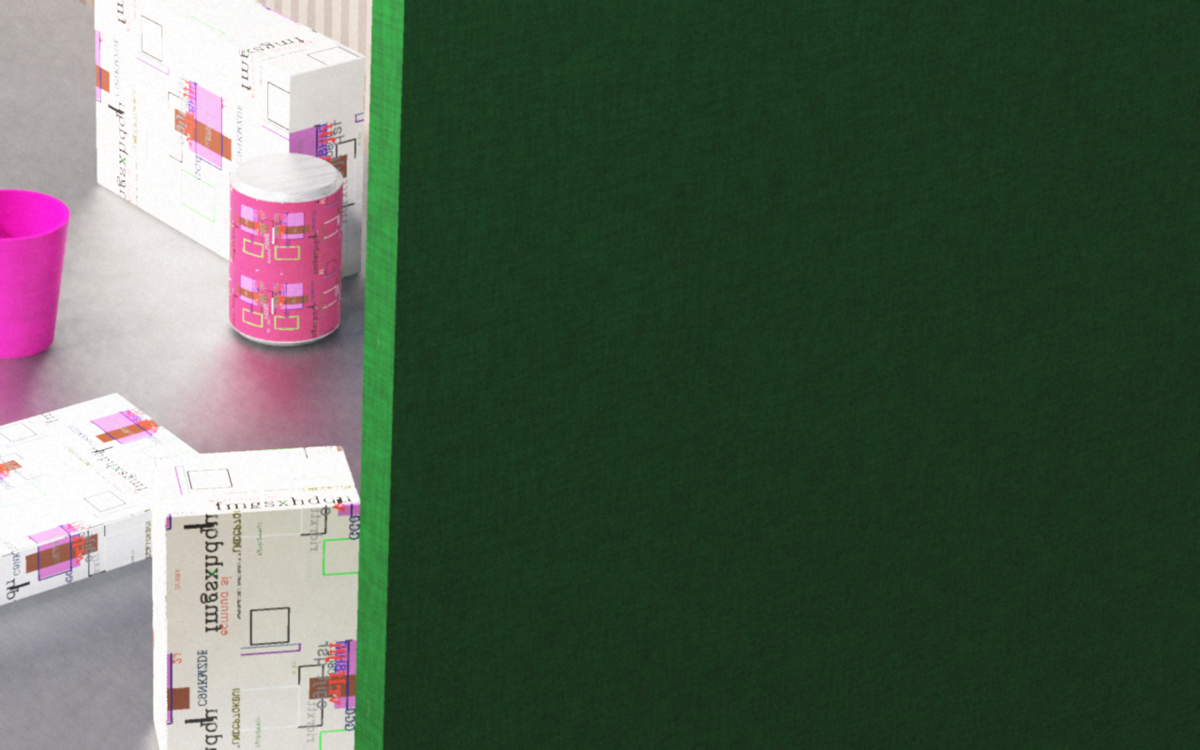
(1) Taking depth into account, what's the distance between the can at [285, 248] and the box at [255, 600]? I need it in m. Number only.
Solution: 0.51
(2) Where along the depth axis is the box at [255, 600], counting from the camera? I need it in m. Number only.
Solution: 1.68
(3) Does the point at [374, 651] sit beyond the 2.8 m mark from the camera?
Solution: No
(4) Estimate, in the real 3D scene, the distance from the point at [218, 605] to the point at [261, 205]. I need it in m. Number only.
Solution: 0.51
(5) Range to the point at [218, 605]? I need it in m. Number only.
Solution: 1.68
